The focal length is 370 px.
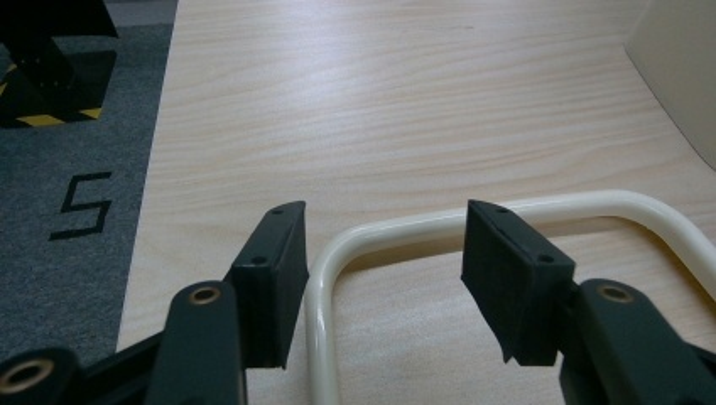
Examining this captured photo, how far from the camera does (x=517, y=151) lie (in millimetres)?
189

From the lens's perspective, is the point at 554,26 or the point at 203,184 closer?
the point at 203,184

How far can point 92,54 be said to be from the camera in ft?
4.181

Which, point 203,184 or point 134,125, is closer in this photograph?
point 203,184

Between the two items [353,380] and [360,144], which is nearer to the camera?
[353,380]

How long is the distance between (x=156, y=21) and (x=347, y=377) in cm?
172.1

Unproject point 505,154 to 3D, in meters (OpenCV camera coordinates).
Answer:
(0.076, -0.025, 0.188)

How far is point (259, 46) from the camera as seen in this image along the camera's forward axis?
0.782ft

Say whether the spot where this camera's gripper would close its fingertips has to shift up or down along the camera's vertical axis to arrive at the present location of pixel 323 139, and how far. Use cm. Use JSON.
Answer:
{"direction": "up", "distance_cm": 4.1}

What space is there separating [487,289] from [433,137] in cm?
12.0

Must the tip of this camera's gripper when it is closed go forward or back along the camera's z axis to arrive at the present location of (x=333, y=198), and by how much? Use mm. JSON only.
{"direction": "forward", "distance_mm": 56}

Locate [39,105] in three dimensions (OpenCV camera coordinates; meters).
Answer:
(-0.975, -0.300, 1.116)

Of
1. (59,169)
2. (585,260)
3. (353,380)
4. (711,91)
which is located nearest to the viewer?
(353,380)

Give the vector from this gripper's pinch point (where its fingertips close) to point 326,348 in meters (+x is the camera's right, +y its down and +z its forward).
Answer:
(-0.020, 0.041, 0.009)

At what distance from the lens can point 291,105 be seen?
0.675ft

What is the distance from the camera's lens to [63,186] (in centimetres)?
95.3

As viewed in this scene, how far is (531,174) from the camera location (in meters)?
0.180

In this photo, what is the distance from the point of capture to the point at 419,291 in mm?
145

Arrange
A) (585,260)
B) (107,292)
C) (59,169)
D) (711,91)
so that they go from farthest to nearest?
(59,169)
(107,292)
(711,91)
(585,260)

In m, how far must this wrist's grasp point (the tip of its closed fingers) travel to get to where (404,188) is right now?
0.063

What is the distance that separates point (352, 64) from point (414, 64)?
0.039 metres

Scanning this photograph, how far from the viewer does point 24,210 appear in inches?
35.74

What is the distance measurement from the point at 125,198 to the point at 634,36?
1.047m

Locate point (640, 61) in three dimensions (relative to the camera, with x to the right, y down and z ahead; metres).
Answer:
(0.179, -0.089, 0.229)

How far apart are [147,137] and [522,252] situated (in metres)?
1.196

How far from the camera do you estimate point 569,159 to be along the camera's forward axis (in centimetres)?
18.7

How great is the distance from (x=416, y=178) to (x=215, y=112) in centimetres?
11.6
